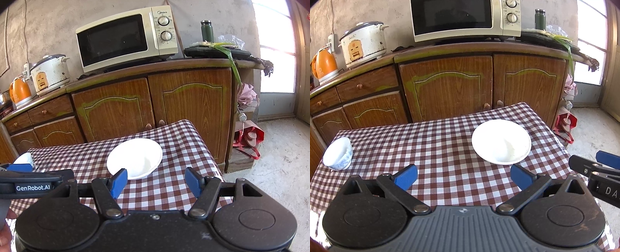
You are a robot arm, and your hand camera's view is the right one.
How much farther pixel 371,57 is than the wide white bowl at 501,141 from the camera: 0.160 metres.
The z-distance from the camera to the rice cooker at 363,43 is 0.489 metres.
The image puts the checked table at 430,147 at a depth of 0.417 metres.
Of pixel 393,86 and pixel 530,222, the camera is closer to pixel 530,222.
